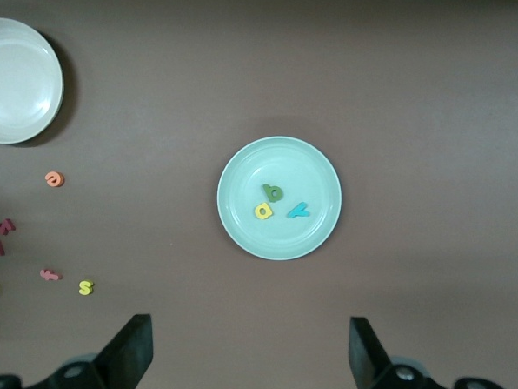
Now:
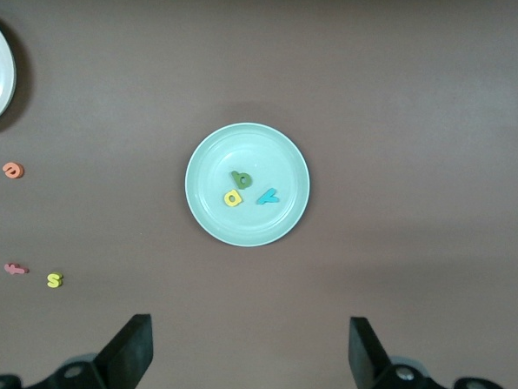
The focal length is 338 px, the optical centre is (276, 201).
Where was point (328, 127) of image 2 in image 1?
[360, 142]
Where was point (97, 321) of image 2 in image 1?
hidden
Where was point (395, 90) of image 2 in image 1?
[429, 106]
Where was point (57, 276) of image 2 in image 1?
[89, 283]
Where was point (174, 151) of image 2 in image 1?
[207, 164]
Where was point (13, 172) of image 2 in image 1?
[54, 181]
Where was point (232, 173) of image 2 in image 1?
[263, 186]
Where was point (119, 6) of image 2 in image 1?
[161, 25]
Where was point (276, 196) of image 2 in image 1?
[307, 210]
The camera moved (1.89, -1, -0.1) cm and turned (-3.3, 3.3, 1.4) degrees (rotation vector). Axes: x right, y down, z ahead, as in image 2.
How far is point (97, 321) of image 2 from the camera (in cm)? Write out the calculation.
Match in image 1: hidden, so can't triangulate
Estimated depth ≈ 59.1 cm
